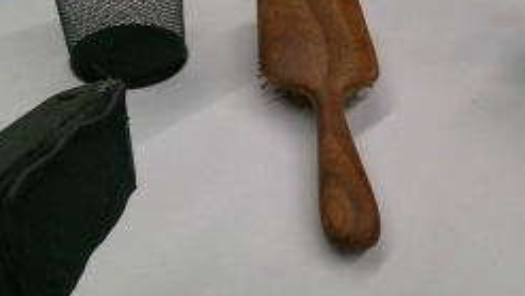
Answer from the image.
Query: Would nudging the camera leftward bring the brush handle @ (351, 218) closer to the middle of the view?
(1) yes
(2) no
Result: (2) no
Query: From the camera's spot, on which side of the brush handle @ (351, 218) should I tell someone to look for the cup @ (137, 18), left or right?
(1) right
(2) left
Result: (2) left
